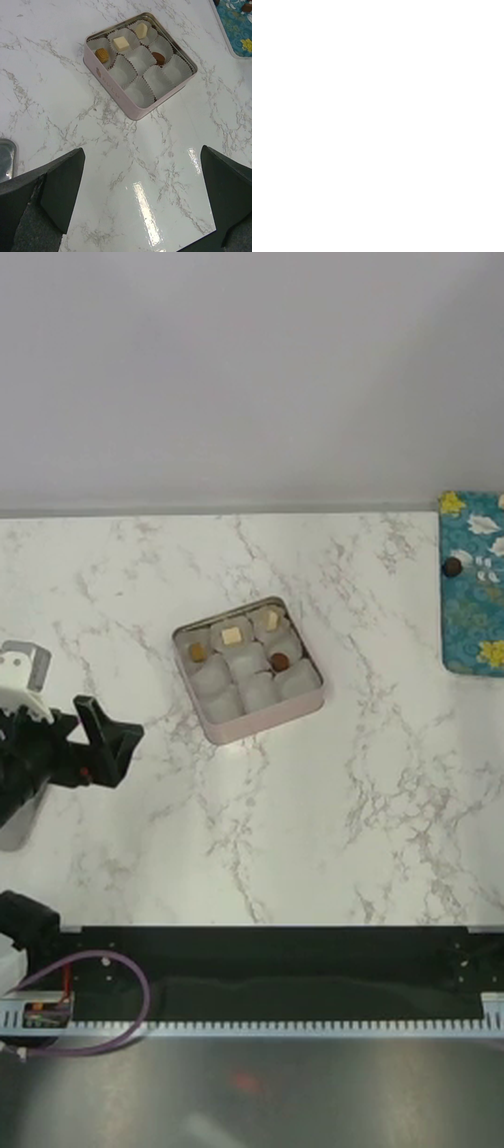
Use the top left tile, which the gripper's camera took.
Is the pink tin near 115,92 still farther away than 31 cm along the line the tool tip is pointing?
No

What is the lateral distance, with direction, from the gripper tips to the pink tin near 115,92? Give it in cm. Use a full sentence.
To line the gripper up with the pink tin near 115,92, it needs to move 5.2 cm left.

